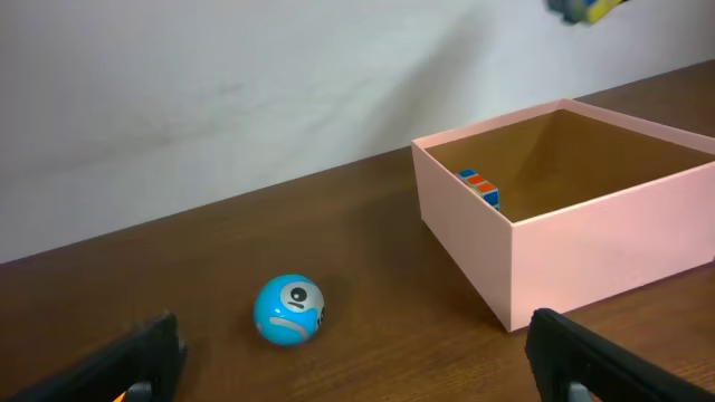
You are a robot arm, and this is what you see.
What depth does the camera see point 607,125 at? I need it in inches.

roughly 14.0 in

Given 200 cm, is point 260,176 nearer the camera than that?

yes

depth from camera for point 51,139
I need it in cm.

roughly 51.3 cm

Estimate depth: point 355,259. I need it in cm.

roughly 40.3 cm

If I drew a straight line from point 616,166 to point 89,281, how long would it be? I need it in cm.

roughly 63.8 cm

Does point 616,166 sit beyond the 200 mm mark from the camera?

yes

